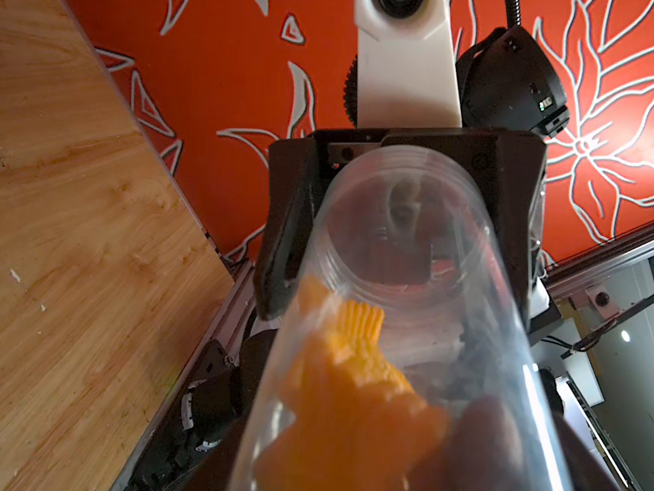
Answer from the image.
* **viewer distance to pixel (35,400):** 385 mm
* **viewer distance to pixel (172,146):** 757 mm
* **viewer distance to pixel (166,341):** 541 mm
